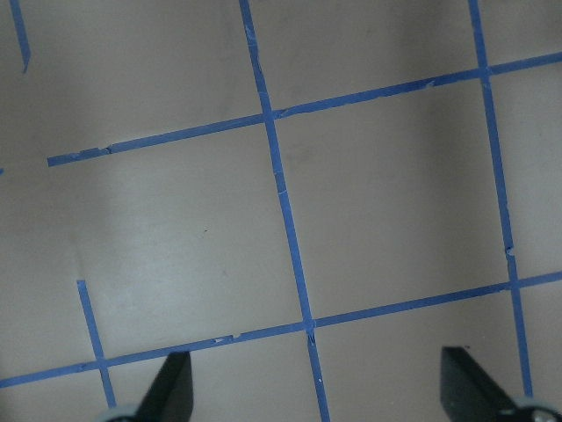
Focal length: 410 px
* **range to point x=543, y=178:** 450 millimetres.
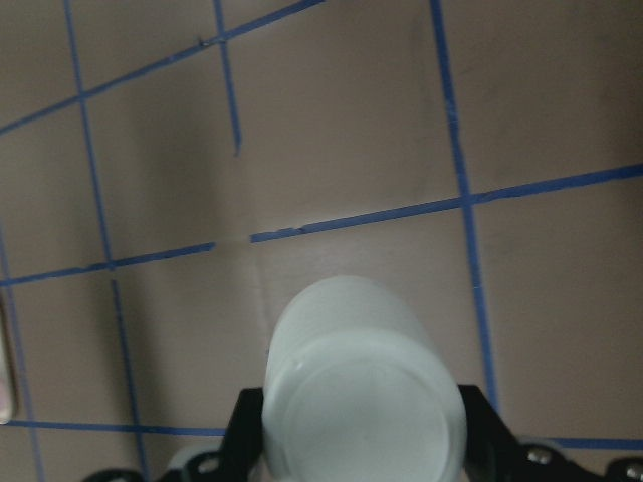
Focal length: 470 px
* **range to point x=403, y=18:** 456 millimetres.
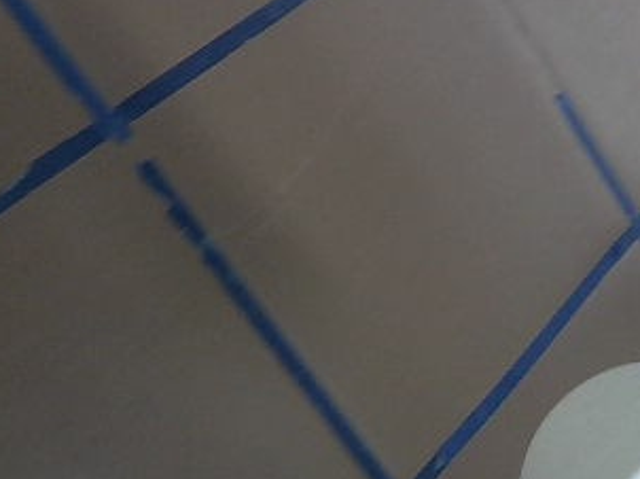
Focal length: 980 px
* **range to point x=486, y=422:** 538 millimetres.
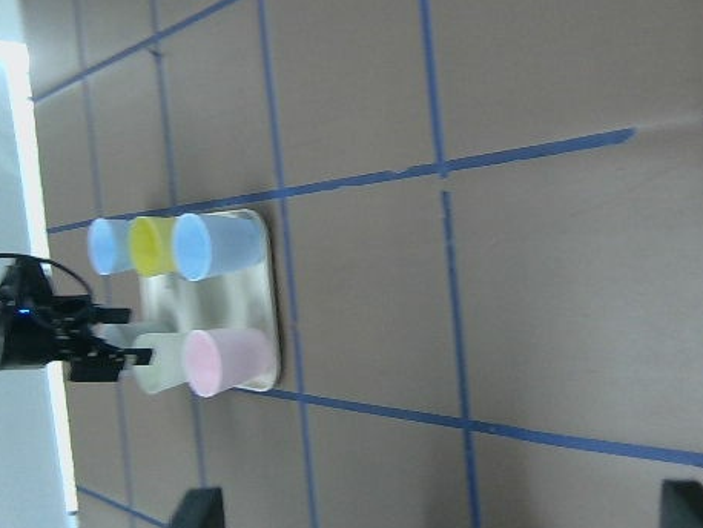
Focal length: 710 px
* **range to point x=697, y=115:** 479 millimetres.
